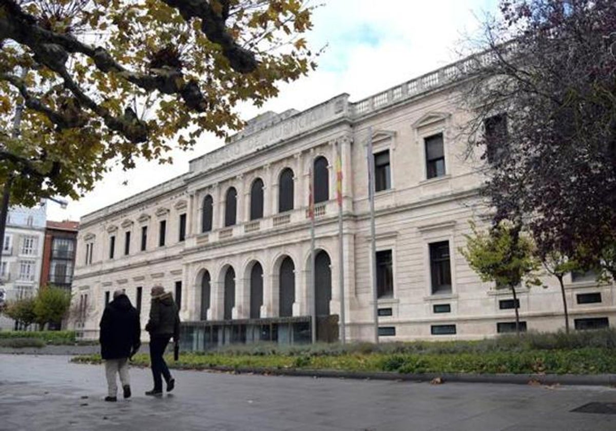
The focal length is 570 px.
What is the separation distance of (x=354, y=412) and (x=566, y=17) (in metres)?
7.33

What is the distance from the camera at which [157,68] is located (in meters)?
7.57

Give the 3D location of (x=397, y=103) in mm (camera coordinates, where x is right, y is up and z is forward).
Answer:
(4296, 5410, 27469)

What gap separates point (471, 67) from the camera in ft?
40.0

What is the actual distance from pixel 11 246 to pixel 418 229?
66.5m

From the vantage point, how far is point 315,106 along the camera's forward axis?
3100 centimetres

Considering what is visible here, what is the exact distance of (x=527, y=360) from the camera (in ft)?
37.1

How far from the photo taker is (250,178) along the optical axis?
34844 mm

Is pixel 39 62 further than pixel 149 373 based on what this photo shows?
No

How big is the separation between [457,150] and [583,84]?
54.2 feet

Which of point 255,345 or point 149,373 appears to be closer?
point 149,373

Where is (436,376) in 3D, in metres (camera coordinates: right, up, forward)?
(2.66, -3.33, 11.77)

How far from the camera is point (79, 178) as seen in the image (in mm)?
10734

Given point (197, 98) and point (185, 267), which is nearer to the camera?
point (197, 98)

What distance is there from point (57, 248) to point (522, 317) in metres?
71.6

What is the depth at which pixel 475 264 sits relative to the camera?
19281mm

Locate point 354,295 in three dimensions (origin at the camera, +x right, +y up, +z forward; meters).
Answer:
(2.28, -3.88, 27.66)

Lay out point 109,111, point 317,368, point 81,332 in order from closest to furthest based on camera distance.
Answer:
point 109,111
point 317,368
point 81,332

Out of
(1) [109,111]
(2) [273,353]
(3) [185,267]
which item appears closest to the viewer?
(1) [109,111]

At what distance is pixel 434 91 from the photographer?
2586cm

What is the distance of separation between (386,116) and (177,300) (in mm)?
21871

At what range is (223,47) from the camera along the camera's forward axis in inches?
273

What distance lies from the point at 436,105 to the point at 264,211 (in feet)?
39.4
